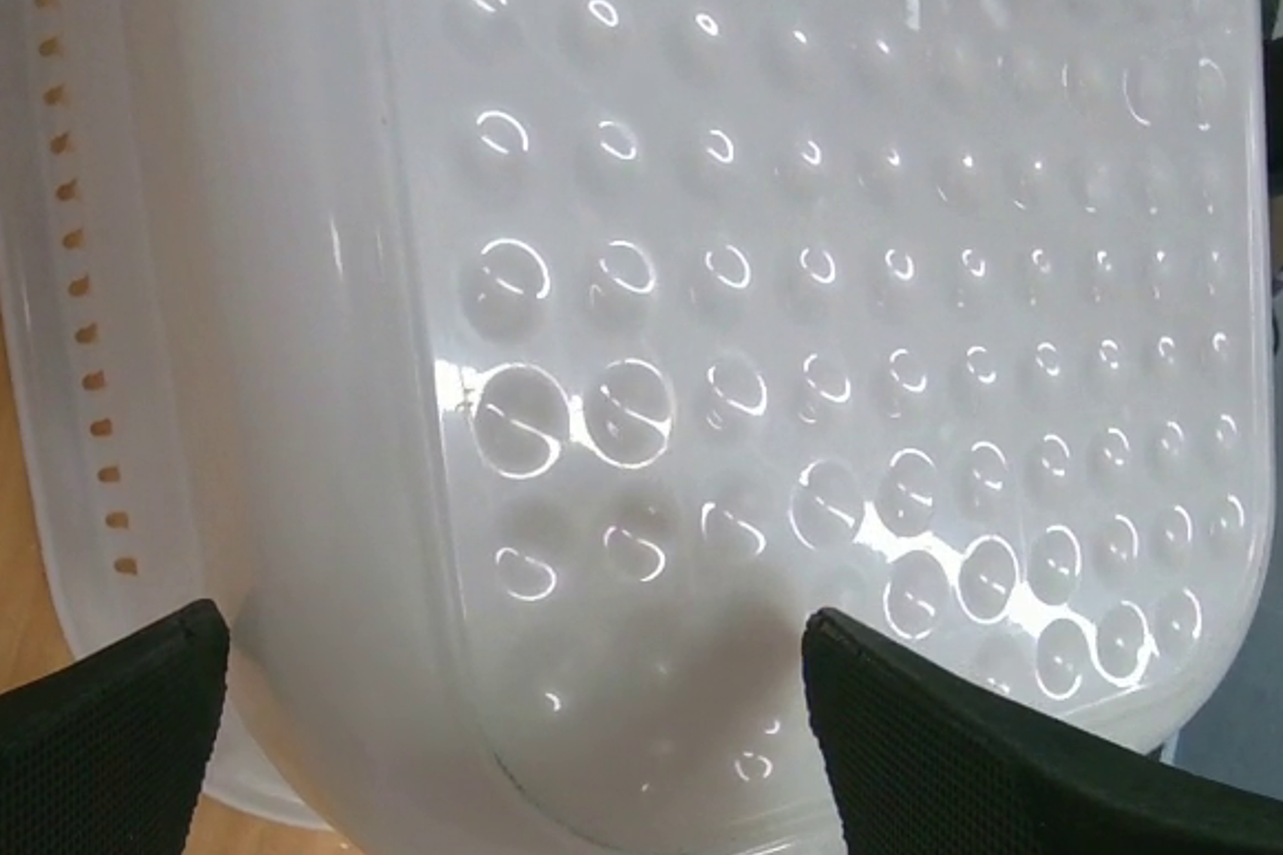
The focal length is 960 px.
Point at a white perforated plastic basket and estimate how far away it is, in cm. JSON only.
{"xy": [619, 310], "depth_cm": 13.9}
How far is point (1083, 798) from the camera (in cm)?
7.7
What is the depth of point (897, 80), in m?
0.167
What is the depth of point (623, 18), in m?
0.141
